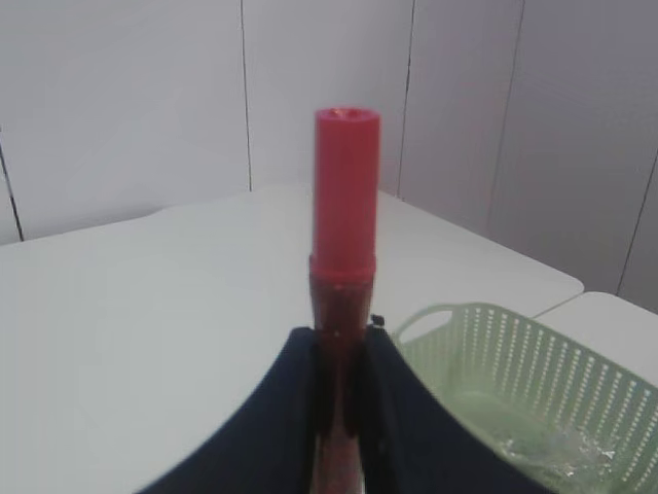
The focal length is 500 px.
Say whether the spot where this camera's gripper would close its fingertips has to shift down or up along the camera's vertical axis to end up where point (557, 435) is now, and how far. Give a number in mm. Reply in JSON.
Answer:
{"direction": "down", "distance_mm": 127}

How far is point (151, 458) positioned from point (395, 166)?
919 millimetres

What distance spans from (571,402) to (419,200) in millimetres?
902

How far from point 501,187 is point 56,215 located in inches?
43.61

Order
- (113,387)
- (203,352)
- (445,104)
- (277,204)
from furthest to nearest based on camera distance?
(445,104) > (277,204) > (203,352) > (113,387)

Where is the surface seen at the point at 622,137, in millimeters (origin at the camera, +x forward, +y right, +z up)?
(1143, 655, 207)

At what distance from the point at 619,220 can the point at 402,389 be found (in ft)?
4.22

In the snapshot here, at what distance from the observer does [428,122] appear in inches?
48.12

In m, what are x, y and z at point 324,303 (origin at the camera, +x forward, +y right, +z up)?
(0.101, -0.001, -0.015)

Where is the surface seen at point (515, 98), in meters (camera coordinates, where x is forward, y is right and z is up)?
(1.325, 0.483, 0.343)

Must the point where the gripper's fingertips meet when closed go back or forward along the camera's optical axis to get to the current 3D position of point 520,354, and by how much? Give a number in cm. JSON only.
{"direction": "forward", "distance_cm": 34.3}

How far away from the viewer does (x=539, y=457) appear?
1.303 ft

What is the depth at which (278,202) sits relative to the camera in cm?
96.4

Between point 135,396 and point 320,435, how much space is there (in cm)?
43.1

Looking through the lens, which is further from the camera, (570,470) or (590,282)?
(590,282)

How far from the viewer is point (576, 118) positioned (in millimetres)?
1215

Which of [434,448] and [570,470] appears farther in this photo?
[570,470]

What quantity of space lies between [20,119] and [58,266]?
0.762 feet

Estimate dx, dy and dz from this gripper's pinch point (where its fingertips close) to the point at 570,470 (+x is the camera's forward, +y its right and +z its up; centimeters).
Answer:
(26.4, 17.9, -15.0)

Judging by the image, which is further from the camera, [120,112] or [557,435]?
[120,112]

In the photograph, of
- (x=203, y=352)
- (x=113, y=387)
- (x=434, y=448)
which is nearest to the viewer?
(x=434, y=448)

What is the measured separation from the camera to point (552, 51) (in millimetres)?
1223

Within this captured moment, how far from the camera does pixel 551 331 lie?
17.26 inches

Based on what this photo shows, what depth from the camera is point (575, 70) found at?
46.89 inches

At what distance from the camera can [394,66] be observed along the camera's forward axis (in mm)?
1106

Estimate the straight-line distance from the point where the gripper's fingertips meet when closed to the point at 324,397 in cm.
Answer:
1.3

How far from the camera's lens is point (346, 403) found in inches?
4.30
